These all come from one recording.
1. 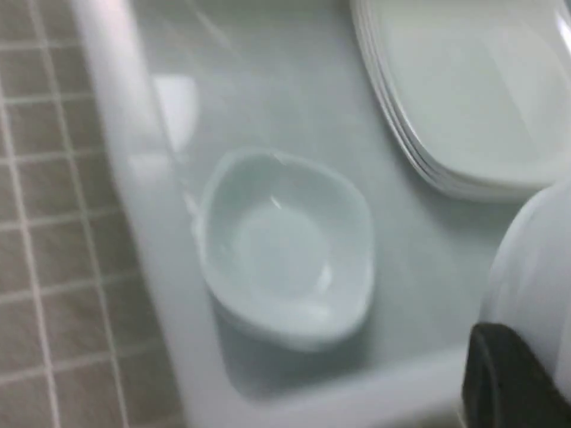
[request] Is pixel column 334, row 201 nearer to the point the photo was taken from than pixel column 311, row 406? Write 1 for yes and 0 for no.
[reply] 0
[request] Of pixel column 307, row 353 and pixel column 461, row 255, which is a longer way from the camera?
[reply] pixel column 461, row 255
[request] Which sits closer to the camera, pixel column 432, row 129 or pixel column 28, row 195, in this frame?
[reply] pixel column 28, row 195
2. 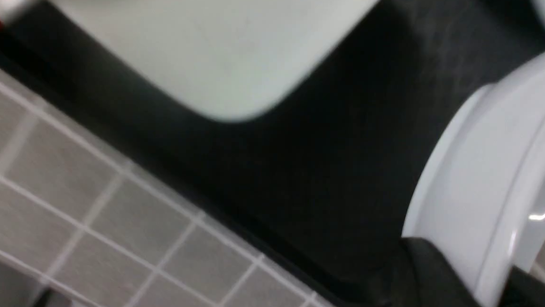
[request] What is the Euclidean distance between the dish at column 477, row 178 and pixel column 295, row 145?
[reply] 12.8 cm
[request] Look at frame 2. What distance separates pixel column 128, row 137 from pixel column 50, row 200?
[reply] 5.3 cm
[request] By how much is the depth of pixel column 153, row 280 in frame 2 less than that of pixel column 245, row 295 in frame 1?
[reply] 12.5 cm
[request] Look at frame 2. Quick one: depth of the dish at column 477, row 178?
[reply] 9.9 cm
